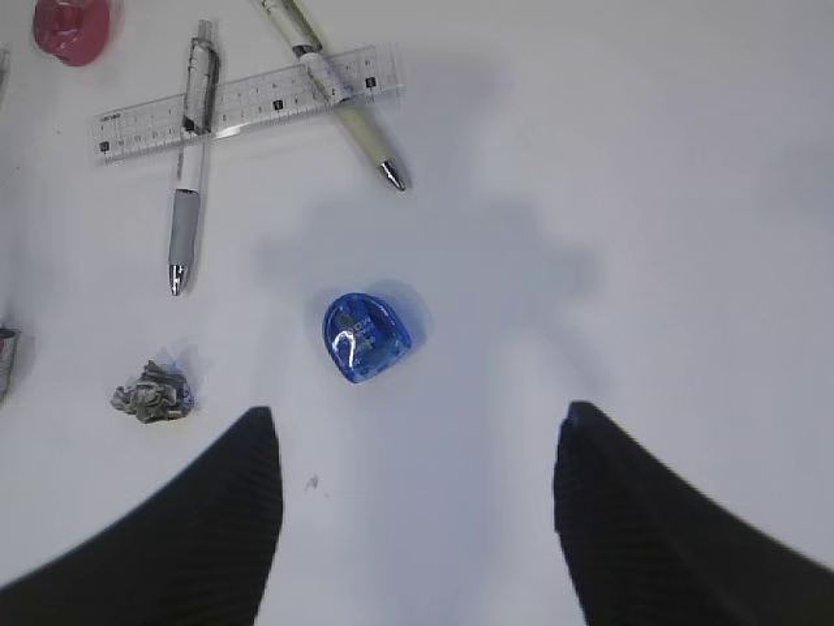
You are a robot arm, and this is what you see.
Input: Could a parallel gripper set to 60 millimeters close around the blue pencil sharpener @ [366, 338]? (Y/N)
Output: Y
